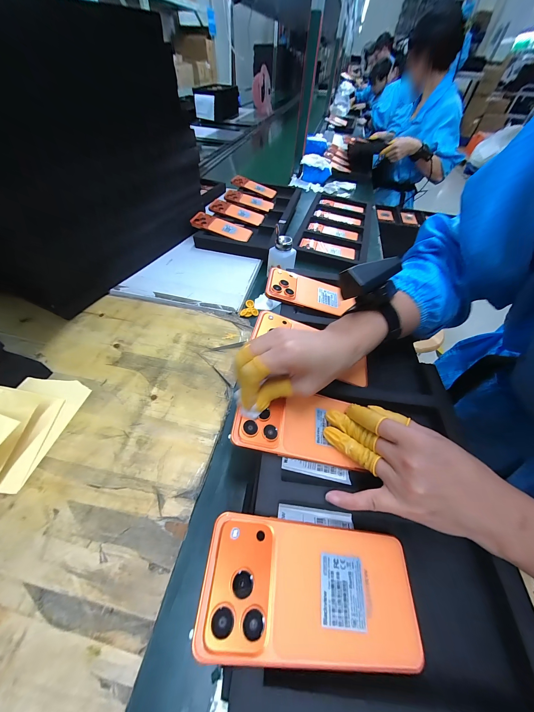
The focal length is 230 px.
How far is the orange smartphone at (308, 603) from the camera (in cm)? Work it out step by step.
Opposite edges: (192, 634), (423, 648)
True span across the line of sight ≈ 17.2 cm
Span in pixels = √((423 - 192)² + (648 - 634)²) = 231 px
Depth = focal length × true span / span in pixels = 230 × 17.2 / 231 = 17.1 cm
